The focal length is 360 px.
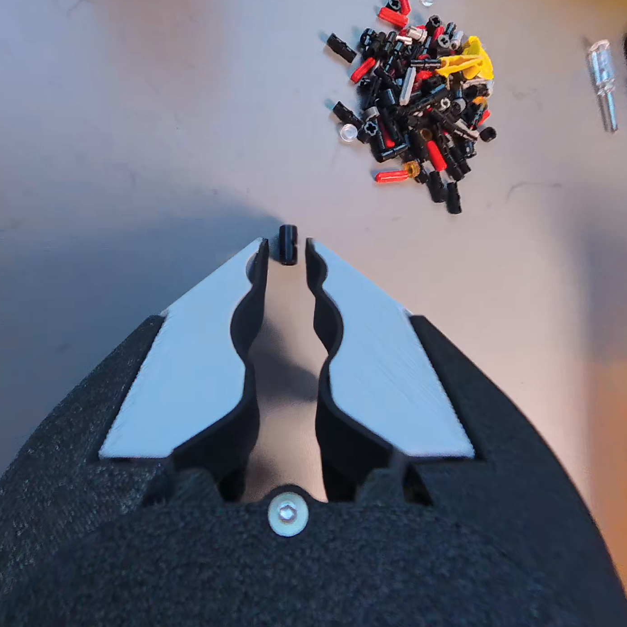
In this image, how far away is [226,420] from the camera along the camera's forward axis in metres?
0.070

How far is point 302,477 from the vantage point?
151mm

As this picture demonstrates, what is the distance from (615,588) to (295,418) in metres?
0.109

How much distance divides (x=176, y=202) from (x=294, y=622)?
0.138 meters

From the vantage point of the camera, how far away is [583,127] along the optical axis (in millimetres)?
221

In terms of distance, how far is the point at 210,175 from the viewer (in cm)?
14.8

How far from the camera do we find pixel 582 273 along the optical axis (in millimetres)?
208

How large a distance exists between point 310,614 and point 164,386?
0.047m

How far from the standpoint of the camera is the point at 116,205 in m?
0.135

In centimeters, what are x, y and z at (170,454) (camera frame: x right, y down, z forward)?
(-2.5, 2.4, 6.4)

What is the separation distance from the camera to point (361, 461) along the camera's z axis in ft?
0.243

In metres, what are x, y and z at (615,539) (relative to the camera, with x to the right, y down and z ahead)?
(0.143, 0.106, 0.195)

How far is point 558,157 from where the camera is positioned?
212 millimetres

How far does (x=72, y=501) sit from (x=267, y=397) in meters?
0.093

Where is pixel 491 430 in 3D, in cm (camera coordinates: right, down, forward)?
(3.2, 2.1, 7.2)

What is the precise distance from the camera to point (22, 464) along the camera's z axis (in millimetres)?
61
